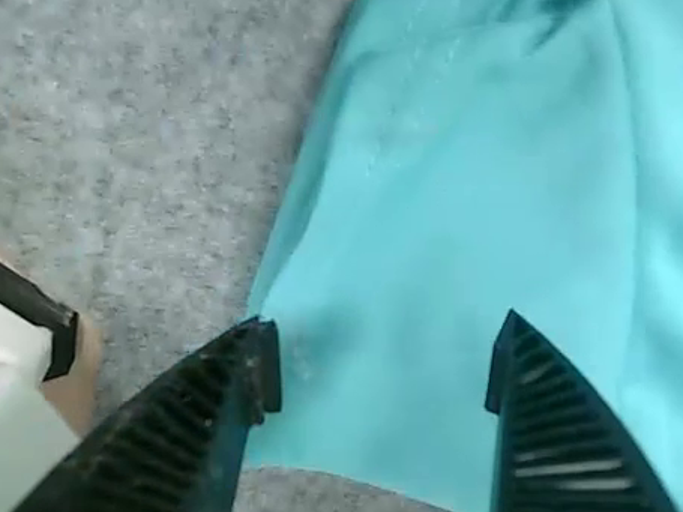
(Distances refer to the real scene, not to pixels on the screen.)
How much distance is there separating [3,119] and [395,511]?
0.143 metres

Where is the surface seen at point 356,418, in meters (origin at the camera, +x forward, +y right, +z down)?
(0.177, 0.004, 0.042)

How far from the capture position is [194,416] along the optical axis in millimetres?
104

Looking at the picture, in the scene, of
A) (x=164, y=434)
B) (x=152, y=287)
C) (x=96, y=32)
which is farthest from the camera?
(x=152, y=287)

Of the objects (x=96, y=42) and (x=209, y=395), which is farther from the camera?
(x=96, y=42)

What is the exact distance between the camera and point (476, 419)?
0.182 m

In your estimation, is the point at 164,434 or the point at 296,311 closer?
the point at 164,434

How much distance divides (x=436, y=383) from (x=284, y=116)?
7.9 cm

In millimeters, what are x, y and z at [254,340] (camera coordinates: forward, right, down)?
(125, -16, 15)

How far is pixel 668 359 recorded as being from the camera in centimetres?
17.3

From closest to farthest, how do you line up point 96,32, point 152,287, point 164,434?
point 164,434 → point 96,32 → point 152,287

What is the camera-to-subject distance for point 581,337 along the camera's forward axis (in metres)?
0.165

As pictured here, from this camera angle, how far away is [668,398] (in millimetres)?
178

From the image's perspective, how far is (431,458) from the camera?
187 millimetres

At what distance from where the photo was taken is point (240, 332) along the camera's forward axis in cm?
12.7

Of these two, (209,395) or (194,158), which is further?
(194,158)

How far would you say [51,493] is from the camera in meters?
0.087

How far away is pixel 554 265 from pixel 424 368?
41 millimetres

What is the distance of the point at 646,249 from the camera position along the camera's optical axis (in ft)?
0.531

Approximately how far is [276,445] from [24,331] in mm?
68

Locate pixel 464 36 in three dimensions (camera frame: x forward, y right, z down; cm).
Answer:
(13.9, 2.5, -4.4)

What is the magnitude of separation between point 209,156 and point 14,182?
4.1 centimetres

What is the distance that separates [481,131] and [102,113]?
0.079m
